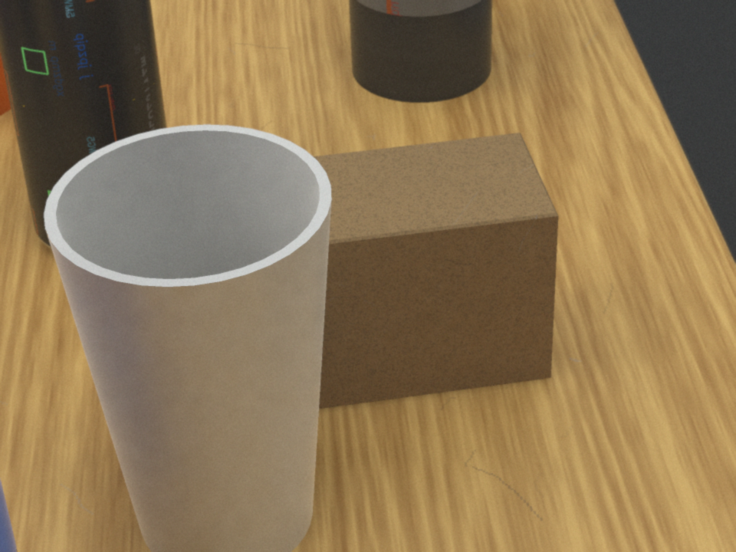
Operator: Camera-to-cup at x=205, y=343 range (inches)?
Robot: Somewhere near 15.4 inches.
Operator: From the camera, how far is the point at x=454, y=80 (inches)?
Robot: Estimated at 25.9 inches.
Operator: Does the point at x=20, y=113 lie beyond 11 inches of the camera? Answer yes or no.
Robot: Yes
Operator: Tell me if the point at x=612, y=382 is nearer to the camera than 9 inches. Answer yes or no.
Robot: No
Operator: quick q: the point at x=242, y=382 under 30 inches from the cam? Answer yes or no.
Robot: Yes
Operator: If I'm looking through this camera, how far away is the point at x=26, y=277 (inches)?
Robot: 22.6 inches from the camera.
